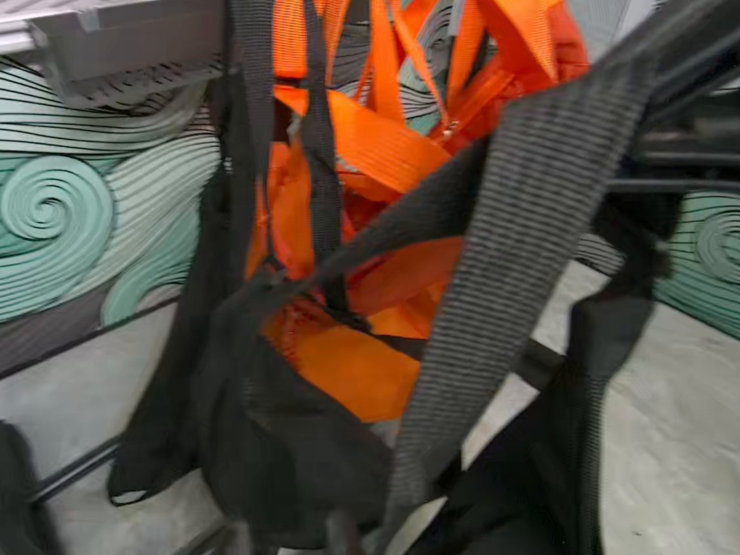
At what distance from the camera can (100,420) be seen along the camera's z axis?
1.627 ft

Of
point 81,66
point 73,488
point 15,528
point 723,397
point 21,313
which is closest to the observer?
point 15,528

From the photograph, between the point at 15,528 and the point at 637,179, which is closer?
the point at 637,179

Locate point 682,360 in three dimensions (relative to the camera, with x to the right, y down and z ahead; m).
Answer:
(0.388, 0.099, 0.655)

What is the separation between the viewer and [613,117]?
0.092 m

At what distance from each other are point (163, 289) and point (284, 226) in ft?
1.527

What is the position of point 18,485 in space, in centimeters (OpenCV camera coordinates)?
(-35.8, 20.0, 39.4)

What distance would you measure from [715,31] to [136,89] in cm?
43.3

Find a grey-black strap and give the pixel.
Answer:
(516,227)

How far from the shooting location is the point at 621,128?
0.303ft

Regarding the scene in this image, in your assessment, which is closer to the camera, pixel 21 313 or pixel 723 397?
pixel 21 313

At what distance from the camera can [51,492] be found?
408 mm

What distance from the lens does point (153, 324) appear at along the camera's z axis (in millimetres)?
622

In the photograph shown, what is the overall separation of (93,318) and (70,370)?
9.9 cm

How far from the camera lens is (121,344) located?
58.7 cm

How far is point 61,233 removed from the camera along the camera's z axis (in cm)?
54.2

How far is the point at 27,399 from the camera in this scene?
504 millimetres

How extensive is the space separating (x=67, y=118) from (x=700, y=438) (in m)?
0.815
